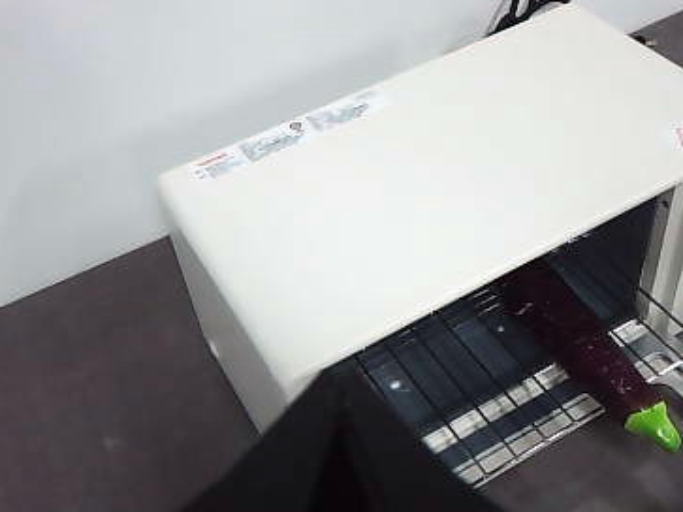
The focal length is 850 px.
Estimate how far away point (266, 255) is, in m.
0.517
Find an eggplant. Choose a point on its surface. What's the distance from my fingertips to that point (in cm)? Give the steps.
Where the fingertips would meet: pixel (344, 432), depth ≈ 12.3 cm
Eggplant: pixel (539, 296), depth ≈ 58.2 cm
Ahead = object depth - fingertip depth = 58.2 - 12.3 = 45.9 cm
Right of the fingertips ≈ 13.6 cm
Down from the fingertips ≈ 1.8 cm
Straight-line distance = sqrt(ahead^2 + right^2 + down^2) = sqrt(45.9^2 + 13.6^2 + 1.8^2) = 47.9 cm
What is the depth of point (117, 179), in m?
0.787
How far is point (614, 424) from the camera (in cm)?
63.7
